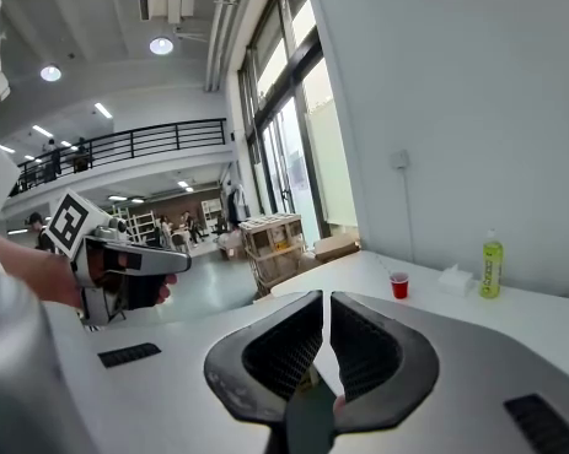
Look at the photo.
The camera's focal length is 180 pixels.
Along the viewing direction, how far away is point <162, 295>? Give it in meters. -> Approximately 0.25 m.
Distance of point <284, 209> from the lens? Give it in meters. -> Approximately 3.02 m.
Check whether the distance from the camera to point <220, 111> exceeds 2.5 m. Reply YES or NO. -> YES.
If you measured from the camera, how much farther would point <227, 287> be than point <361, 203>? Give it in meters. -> Approximately 2.13 m.
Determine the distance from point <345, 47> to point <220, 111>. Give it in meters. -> Approximately 5.37 m.
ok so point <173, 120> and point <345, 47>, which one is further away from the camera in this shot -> Point <173, 120>.
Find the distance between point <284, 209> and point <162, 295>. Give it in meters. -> Approximately 2.80 m.
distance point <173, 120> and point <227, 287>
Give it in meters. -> Approximately 4.70 m.
